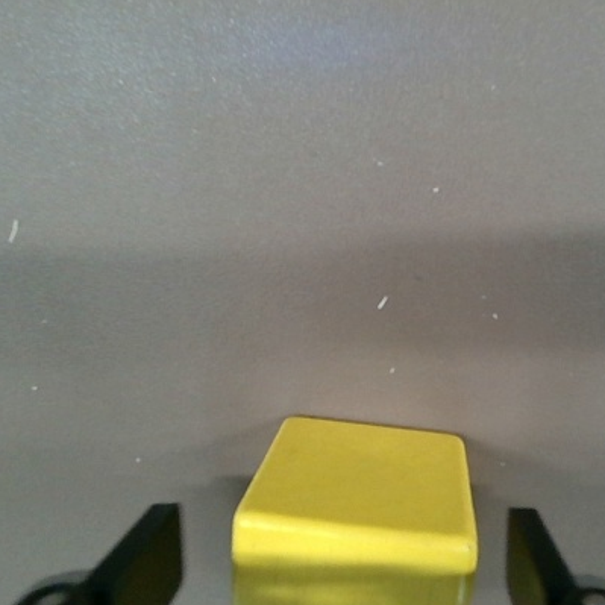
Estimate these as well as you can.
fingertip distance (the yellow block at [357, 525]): 0.05 meters
